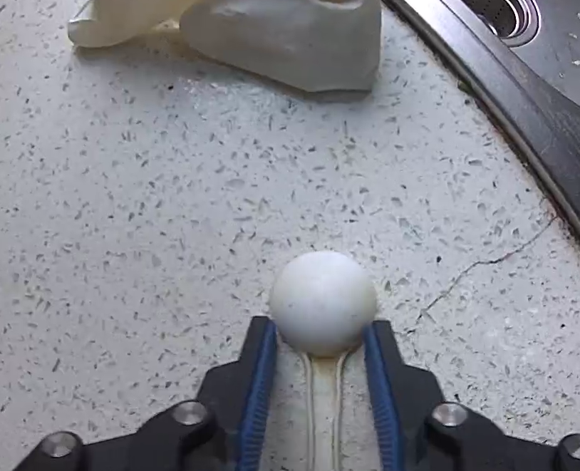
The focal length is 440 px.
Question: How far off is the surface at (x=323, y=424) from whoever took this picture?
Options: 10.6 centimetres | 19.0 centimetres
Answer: 10.6 centimetres

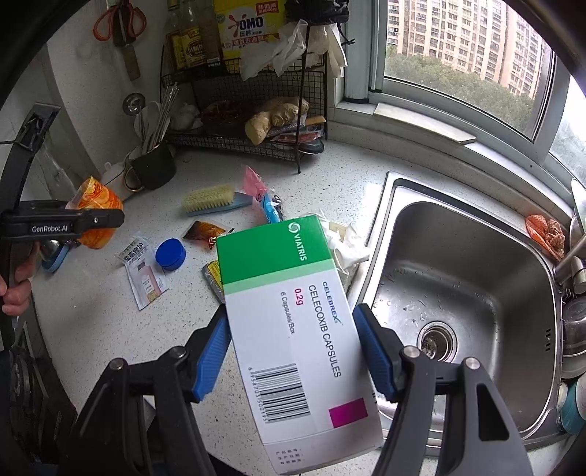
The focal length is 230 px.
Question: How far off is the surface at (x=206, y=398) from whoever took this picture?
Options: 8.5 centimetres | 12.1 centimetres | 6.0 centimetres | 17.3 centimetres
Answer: 17.3 centimetres

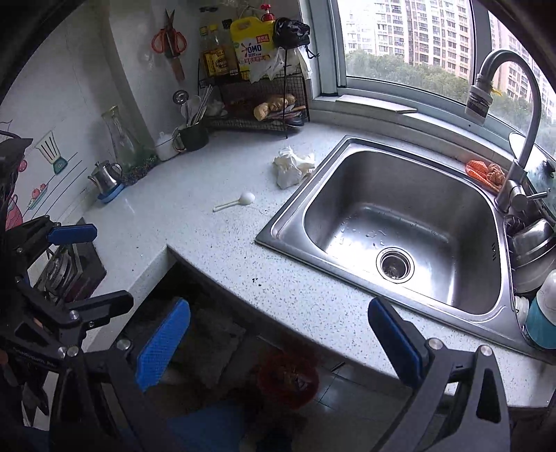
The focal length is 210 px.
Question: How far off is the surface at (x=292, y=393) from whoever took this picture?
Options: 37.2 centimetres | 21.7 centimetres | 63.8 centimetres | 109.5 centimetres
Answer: 63.8 centimetres

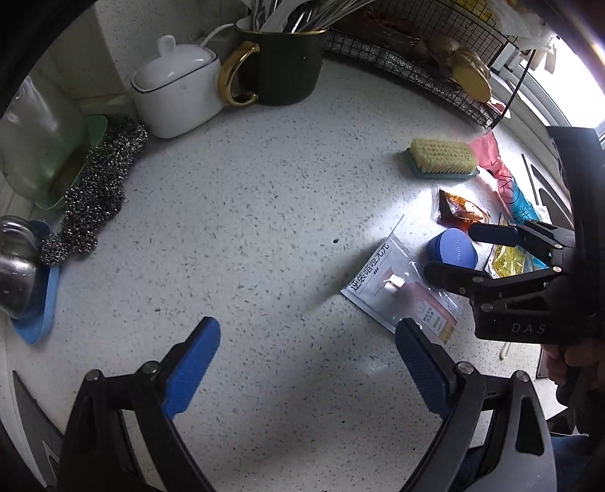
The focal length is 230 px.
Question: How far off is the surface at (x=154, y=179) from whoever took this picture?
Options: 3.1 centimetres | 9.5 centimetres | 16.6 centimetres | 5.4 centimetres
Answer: 16.6 centimetres

